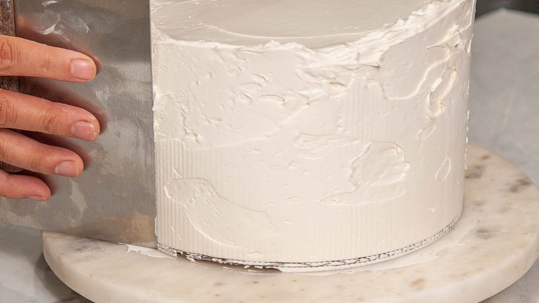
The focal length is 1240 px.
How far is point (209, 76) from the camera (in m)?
0.670
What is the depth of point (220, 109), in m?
0.673
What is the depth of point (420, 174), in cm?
70.2
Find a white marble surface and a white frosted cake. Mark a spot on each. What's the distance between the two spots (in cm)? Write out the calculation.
White marble surface: at (323, 294), depth ≈ 66.5 cm
White frosted cake: at (307, 108), depth ≈ 66.6 cm
Difference across the image ≈ 10.0 cm
Depth difference = 66.6 - 66.5 = 0.1 cm
Total distance = √(difference across the image² + depth difference²) = √(10.0² + 0.1²) = 10.0 cm
